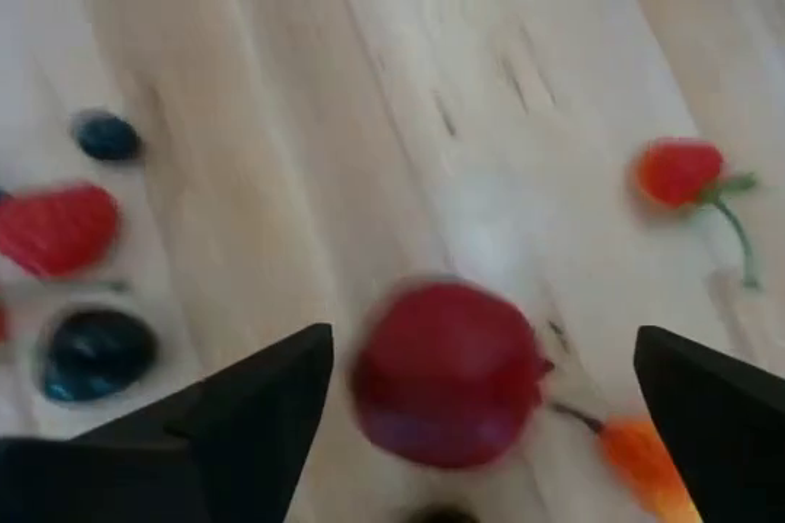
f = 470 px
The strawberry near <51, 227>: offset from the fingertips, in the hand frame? Left: 109 mm, then up: 23 mm, then forward: 17 mm
